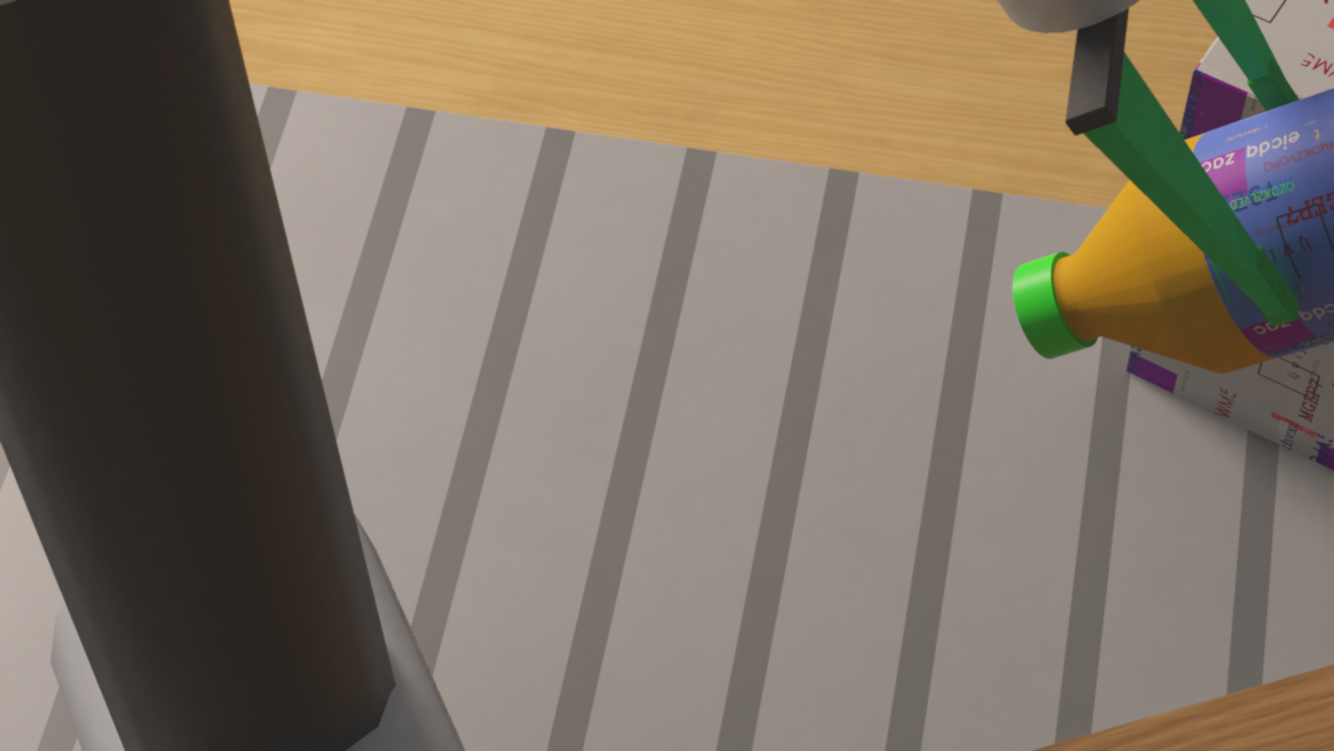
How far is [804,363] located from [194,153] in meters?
0.53

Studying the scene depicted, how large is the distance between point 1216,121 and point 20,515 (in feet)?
1.43

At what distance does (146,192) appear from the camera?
2.028 ft

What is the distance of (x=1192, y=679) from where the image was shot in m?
1.05

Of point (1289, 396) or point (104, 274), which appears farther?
point (1289, 396)

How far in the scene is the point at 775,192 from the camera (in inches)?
46.26

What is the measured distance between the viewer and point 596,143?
118.9cm

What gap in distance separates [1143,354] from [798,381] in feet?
0.41

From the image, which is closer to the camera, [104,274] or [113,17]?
[113,17]

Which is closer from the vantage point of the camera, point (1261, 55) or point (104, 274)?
point (104, 274)

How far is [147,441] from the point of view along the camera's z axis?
0.68 metres

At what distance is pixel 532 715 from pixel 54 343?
0.41 metres

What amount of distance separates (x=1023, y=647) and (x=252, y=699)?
14.12 inches

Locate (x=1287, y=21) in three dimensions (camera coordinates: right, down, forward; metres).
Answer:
(0.205, -0.117, 1.009)

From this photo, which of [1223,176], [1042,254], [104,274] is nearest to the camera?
[104,274]

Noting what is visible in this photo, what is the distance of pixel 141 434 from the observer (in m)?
0.68

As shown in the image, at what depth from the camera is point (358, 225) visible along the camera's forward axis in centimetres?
116.2

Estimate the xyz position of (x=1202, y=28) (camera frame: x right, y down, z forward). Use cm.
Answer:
(36.5, -23.7, 208.5)

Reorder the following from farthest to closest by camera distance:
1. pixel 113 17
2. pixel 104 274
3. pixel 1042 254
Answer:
pixel 1042 254, pixel 104 274, pixel 113 17

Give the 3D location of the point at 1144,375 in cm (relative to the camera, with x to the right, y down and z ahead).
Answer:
(17.5, 0.0, 112.0)

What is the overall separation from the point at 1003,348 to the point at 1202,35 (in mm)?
1004

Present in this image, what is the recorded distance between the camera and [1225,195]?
0.86 meters

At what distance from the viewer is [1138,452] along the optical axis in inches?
43.46
